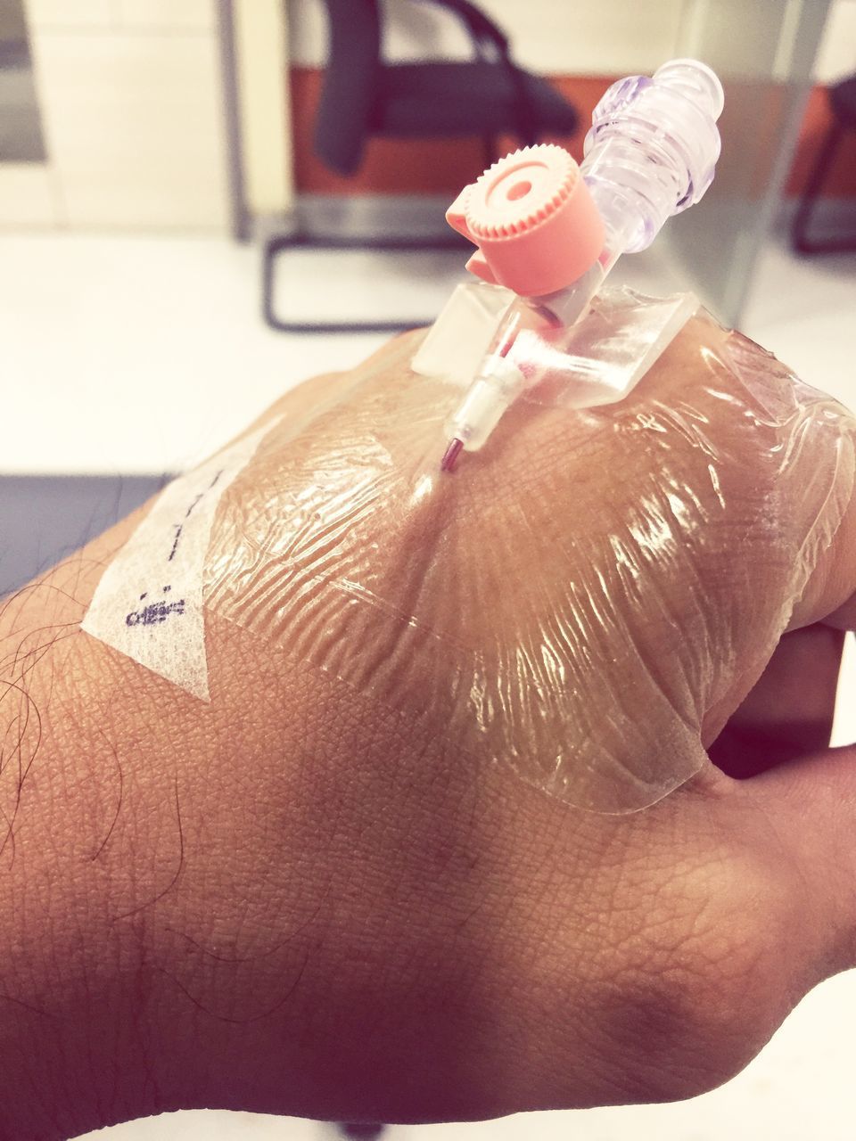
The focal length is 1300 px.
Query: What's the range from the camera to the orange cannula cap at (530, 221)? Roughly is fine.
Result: approximately 15 cm
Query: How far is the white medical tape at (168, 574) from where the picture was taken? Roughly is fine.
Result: approximately 18 cm
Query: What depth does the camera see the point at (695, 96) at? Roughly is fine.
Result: approximately 17 cm
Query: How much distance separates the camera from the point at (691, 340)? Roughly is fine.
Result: approximately 18 cm
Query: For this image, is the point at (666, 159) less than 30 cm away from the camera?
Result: yes
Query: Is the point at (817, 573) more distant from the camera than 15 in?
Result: no
